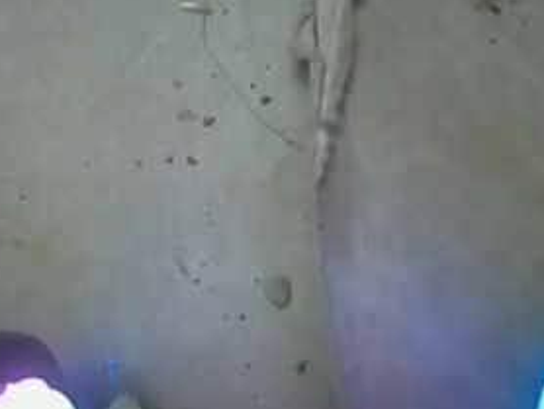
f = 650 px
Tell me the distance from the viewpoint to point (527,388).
0.077m
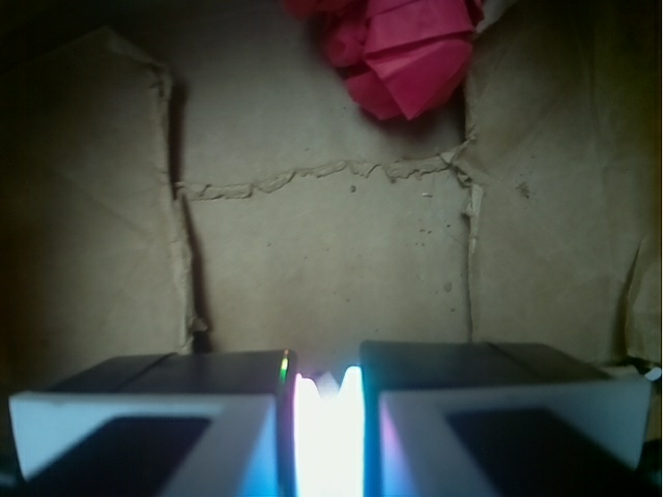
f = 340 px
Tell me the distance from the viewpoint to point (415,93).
0.089m
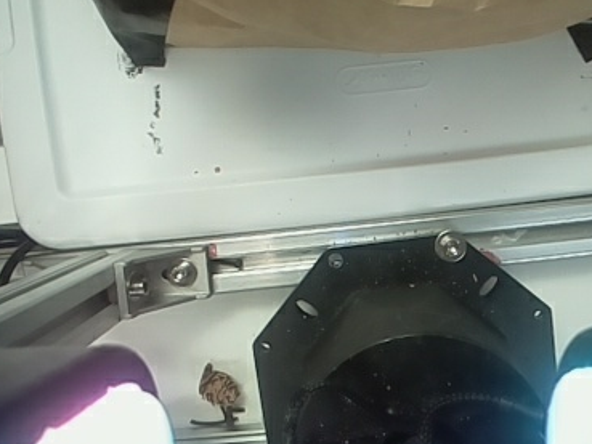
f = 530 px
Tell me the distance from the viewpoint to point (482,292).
0.273m
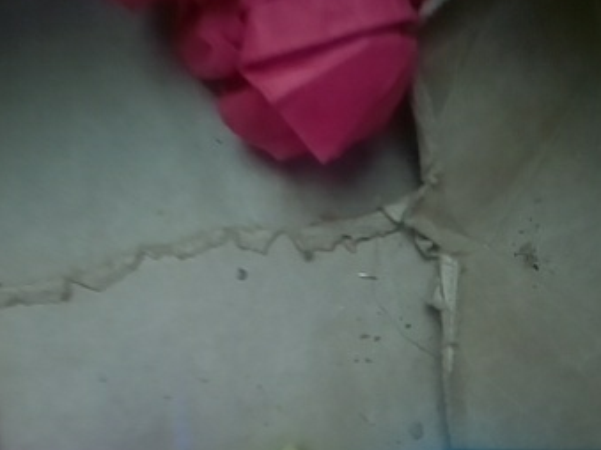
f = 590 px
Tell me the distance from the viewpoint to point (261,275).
0.129m
